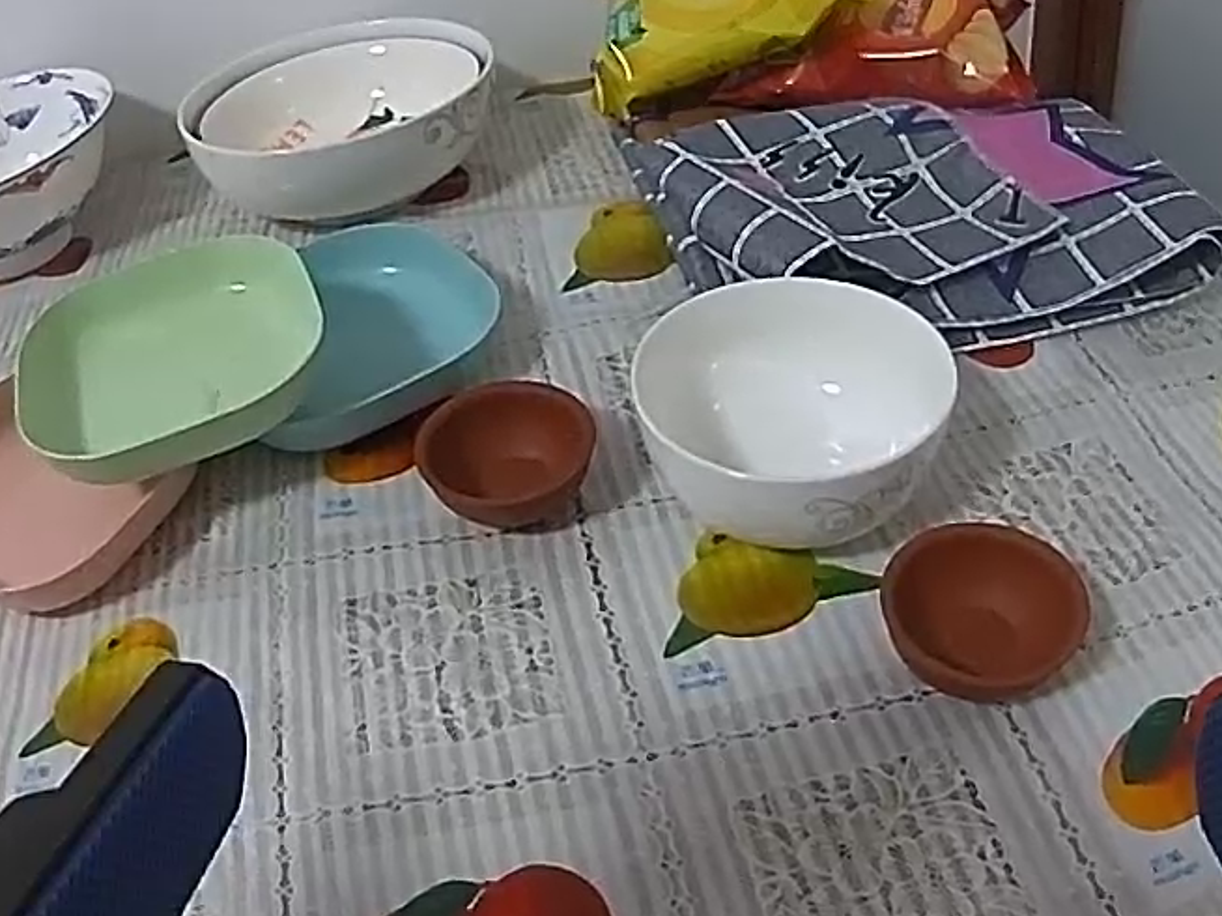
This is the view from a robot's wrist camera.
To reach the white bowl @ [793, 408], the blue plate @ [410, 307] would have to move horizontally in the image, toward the right.
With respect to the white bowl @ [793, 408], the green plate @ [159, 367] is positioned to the left in the frame.
